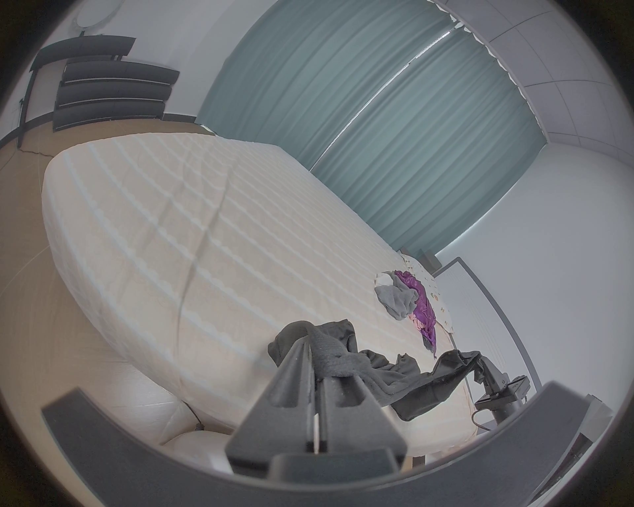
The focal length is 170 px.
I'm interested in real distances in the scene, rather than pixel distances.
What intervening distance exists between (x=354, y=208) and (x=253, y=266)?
1550 millimetres

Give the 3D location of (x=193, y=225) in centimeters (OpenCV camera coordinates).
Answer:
(-25.5, -5.8, 30.6)

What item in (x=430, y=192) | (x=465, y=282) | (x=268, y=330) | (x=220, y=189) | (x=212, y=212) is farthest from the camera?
(x=430, y=192)

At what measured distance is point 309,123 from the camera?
1376 mm

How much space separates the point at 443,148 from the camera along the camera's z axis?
1.232 meters

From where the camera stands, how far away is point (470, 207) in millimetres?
1439

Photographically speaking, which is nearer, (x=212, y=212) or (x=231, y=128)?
(x=212, y=212)

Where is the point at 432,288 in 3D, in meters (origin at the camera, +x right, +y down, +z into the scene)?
(0.882, 0.269, 1.138)

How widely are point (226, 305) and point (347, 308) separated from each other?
0.331 meters

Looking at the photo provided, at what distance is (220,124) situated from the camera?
1496 millimetres

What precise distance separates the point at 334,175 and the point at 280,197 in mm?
1138

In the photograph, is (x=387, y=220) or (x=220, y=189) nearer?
(x=220, y=189)

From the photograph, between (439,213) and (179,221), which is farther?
(439,213)

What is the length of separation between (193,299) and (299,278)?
0.250 meters

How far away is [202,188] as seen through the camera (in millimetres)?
385

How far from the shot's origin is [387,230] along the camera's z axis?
1.774 m

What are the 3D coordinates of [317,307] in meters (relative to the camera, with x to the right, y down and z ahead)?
(0.002, 0.131, 0.404)

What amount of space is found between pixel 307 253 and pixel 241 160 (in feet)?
1.714

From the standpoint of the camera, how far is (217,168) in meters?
0.485

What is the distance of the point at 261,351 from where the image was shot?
0.827ft

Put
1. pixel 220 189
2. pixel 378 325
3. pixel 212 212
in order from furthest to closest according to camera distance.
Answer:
pixel 378 325
pixel 220 189
pixel 212 212

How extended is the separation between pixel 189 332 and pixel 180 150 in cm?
56.3

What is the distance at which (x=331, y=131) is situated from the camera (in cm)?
138.5
